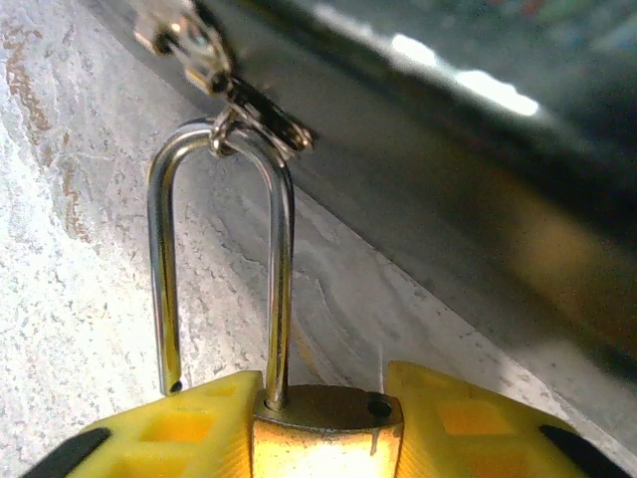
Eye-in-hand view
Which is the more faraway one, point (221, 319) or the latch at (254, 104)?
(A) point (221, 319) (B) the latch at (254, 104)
A

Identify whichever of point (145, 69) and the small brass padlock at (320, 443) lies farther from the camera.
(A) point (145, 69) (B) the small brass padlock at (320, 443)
A

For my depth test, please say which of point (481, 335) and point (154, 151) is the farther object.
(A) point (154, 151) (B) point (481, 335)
A

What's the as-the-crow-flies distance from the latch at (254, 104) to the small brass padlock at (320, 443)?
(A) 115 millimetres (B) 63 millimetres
B

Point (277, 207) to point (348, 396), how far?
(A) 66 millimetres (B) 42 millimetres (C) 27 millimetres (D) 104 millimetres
B

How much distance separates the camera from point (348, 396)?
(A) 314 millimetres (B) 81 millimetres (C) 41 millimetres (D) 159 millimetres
B

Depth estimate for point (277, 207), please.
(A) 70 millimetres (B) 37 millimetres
A

